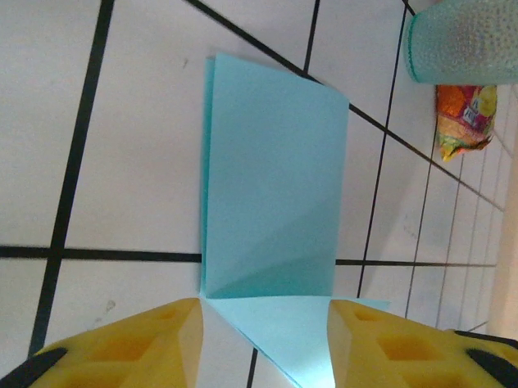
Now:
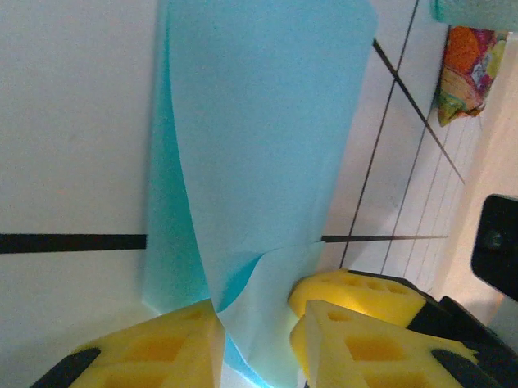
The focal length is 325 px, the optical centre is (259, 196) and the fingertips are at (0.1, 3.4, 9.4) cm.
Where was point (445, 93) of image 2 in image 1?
[443, 135]
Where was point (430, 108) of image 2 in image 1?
[432, 149]
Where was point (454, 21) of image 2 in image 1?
[436, 81]
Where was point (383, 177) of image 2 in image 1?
[392, 210]
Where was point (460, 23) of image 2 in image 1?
[441, 82]
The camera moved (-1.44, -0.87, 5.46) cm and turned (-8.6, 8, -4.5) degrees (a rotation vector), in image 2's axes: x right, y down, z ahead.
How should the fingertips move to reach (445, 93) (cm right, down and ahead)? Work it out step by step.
Same point in image 1: (443, 135)
Lens distortion: small
With the camera's turn undone = (443, 135) rotated by (8.6, -8, 4.5) degrees = (398, 101)
Disparity in x = 398 − 445 = -47 px
Pixels from centre = 398 − 259 = 139 px
Depth = (focal length × move right − pixels from centre × move ahead) / disparity = (325 × (-1.44) − 139 × 5.46) / (-47) = (-468 − 758.94) / (-47) = -1226.94 / (-47) = 26.1 cm
Right of the camera ≈ 15.1 cm
Down from the camera ≈ -8.4 cm
Offset = (right, down, depth) − fingertips = (15.1, -8.4, 26.1) − (0.1, 3.4, 9.4) = (15.0, -11.8, 16.7) cm
Between the fingers? no
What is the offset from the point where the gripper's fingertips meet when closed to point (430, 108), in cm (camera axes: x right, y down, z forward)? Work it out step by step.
Same point in image 1: (432, 149)
Lens distortion: small
With the camera's turn undone = (432, 149) rotated by (8.6, -8, 4.5) degrees = (386, 114)
Disparity in x = 386 − 430 = -44 px
Pixels from centre = 386 − 259 = 127 px
Depth = (focal length × move right − pixels from centre × move ahead) / disparity = (325 × (-1.44) − 127 × 5.46) / (-44) = (-468 − 693.42) / (-44) = -1161.42 / (-44) = 26.4 cm
Right of the camera ≈ 14.1 cm
Down from the camera ≈ -7.3 cm
Offset = (right, down, depth) − fingertips = (14.1, -7.3, 26.4) − (0.1, 3.4, 9.4) = (14.0, -10.7, 17.0) cm
Between the fingers? no
